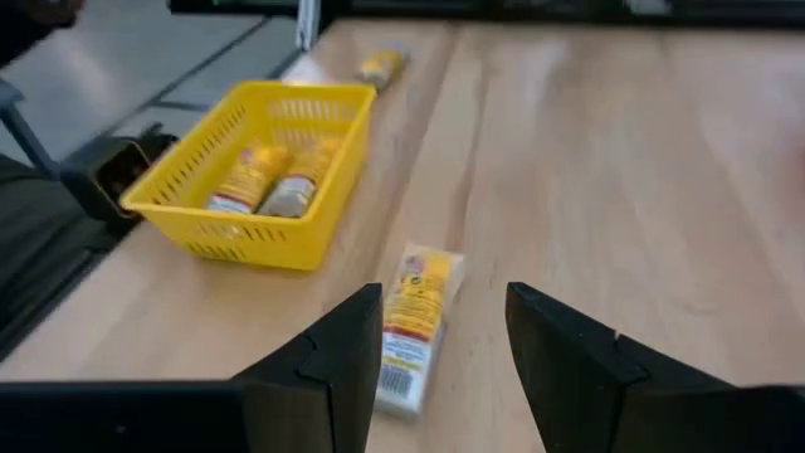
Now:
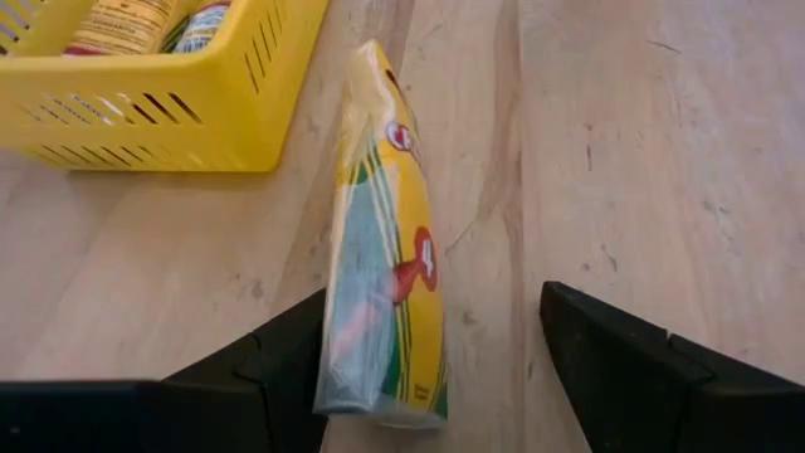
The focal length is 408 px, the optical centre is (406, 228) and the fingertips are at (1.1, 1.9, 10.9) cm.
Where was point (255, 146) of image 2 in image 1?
[310, 256]
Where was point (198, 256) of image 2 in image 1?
[267, 313]
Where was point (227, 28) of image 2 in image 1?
[314, 204]
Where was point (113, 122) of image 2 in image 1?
[232, 237]
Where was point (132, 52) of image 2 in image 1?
[248, 197]
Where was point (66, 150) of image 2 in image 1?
[207, 247]
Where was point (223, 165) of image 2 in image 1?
[288, 264]
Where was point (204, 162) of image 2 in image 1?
[278, 262]
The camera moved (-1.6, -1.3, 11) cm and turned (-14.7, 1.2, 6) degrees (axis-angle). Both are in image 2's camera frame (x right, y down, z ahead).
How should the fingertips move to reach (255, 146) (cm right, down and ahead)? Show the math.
Same point in image 1: (310, 256)
Lens distortion: small
With the camera's turn undone = (310, 256) rotated by (14.7, -1.2, -6) degrees = (298, 161)
Disparity in x = 298 - 255 = 43 px
Pixels from centre = 298 - 406 = -108 px
Depth = (focal length · move right - pixels from centre · move ahead) / disparity = (408 · (-1.6) - (-108) · 11) / 43 = (-652.8 - (-1188)) / 43 = 535.2 / 43 = 12.4 cm
Right of the camera = (x - centre x) · depth / focal length = (255 - 406) · 12.4 / 408 = -4.6 cm
Down from the camera = (y - centre y) · depth / focal length = (146 - 228) · 12.4 / 408 = -2.5 cm
From the fingertips = (right, down, depth) - fingertips = (-4.6, -2.5, 12.4) - (1.1, 1.9, 10.9) = (-5.7, -4.4, 1.5) cm
Between the fingers? no
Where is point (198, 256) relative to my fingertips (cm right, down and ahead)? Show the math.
Same point in image 1: (267, 313)
Lens distortion: small
With the camera's turn undone = (267, 313) rotated by (14.7, -1.2, -6) degrees = (265, 222)
Disparity in x = 265 - 198 = 67 px
Pixels from centre = 265 - 406 = -141 px
Depth = (focal length · move right - pixels from centre · move ahead) / disparity = (408 · (-1.6) - (-141) · 11) / 67 = (-652.8 - (-1551)) / 67 = 898.2 / 67 = 13.4 cm
Right of the camera = (x - centre x) · depth / focal length = (198 - 406) · 13.4 / 408 = -6.8 cm
Down from the camera = (y - centre y) · depth / focal length = (256 - 228) · 13.4 / 408 = 0.9 cm
From the fingertips = (right, down, depth) - fingertips = (-6.8, 0.9, 13.4) - (1.1, 1.9, 10.9) = (-7.9, -1.0, 2.5) cm
Between the fingers? no
